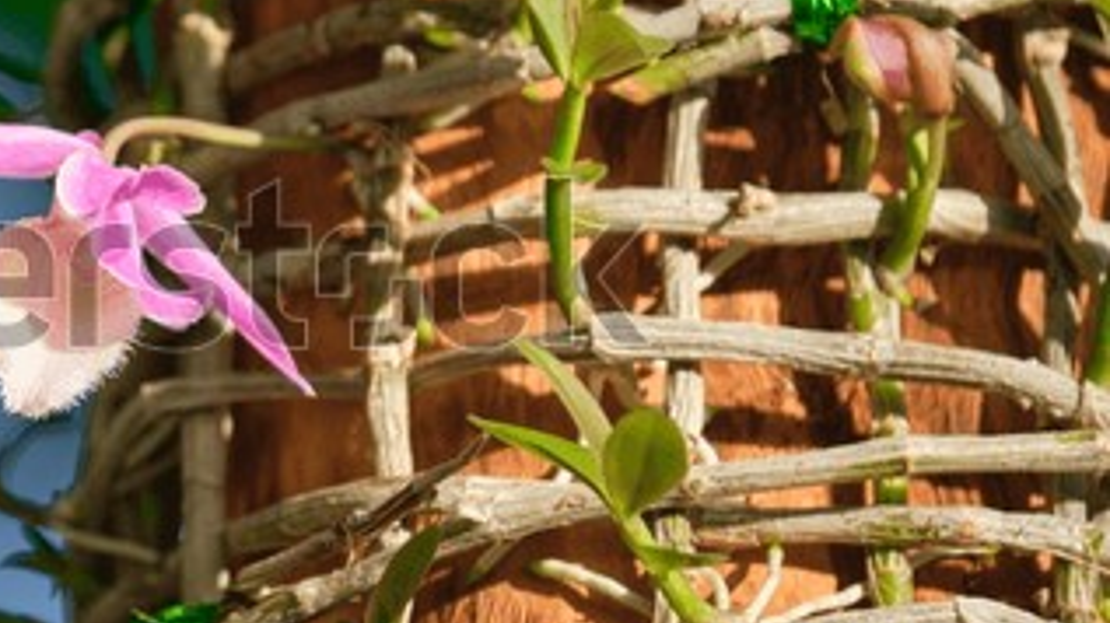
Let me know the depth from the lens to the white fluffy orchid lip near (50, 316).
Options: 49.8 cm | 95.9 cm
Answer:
49.8 cm
